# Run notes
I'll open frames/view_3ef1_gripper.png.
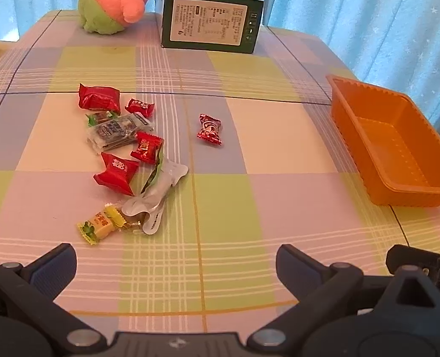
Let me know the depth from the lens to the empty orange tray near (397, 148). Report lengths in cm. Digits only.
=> 53.3
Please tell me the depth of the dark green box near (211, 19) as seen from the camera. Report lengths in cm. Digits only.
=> 58.8
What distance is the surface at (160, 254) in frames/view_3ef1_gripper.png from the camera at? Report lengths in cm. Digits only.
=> 30.8
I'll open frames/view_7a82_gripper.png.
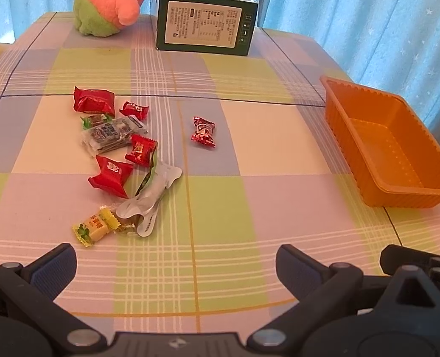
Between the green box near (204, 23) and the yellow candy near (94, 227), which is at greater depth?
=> green box
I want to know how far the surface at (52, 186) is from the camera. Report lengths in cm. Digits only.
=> 33.6
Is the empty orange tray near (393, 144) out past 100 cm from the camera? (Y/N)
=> N
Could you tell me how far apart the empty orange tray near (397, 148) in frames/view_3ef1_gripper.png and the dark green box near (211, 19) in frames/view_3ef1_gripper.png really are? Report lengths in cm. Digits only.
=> 44.5
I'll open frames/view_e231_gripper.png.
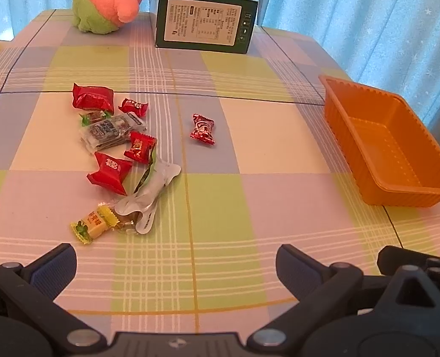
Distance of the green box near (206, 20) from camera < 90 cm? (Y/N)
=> Y
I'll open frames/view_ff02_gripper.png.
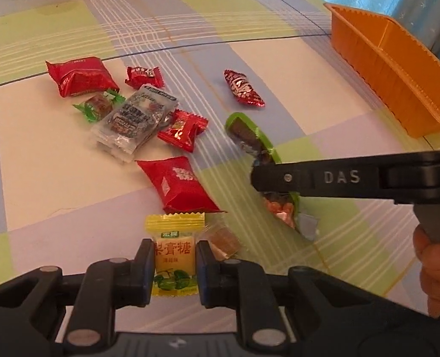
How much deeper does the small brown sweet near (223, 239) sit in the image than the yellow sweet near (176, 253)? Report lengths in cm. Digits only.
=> 8.3
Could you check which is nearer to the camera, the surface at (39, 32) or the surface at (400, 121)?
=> surface at (39, 32)
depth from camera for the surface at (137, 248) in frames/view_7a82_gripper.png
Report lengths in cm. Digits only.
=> 31.1
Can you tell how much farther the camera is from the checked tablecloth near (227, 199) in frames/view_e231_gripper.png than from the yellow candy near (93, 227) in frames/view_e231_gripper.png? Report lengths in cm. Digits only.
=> 8.3
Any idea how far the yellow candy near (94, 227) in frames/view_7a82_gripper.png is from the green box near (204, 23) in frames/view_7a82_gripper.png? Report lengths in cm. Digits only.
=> 48.1
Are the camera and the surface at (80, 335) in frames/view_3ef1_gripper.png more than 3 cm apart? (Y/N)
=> Y
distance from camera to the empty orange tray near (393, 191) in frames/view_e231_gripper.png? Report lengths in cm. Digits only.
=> 35.8
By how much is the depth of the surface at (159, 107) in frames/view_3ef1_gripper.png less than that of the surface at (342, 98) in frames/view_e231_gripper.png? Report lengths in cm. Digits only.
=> 8.5
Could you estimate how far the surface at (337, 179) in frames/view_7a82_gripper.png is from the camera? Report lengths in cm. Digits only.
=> 45.1
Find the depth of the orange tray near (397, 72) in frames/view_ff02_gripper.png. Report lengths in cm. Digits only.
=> 35.6
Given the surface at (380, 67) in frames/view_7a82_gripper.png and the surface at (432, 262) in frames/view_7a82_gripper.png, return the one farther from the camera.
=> surface at (380, 67) in frames/view_7a82_gripper.png
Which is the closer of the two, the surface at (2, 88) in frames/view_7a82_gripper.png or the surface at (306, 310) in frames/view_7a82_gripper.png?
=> surface at (306, 310) in frames/view_7a82_gripper.png
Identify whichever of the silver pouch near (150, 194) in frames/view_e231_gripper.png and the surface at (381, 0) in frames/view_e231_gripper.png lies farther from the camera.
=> surface at (381, 0) in frames/view_e231_gripper.png
